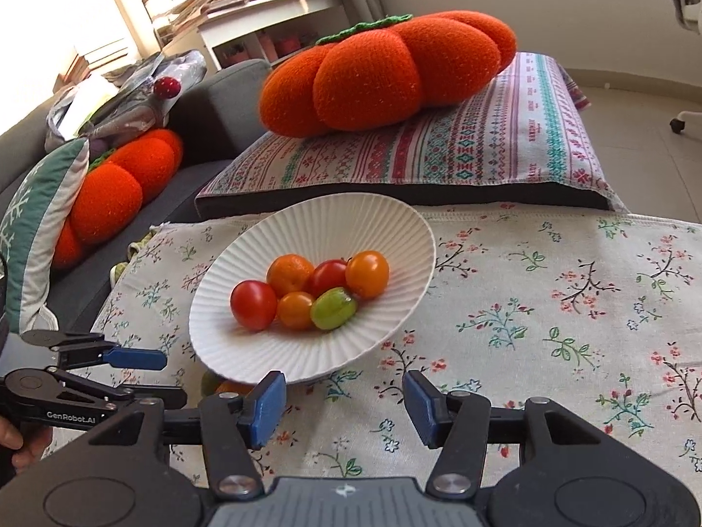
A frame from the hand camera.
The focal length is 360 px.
From the white ribbed plate at (342, 225), the spot where the red tomato at (253, 300) is lies, in the camera's frame, 2.7in to the left, 2.8in down and 2.7in back.
Toward the orange at (288, 273), the white ribbed plate at (342, 225) needs a camera-frame move of 1.8in to the left, 1.9in down and 1.9in back.
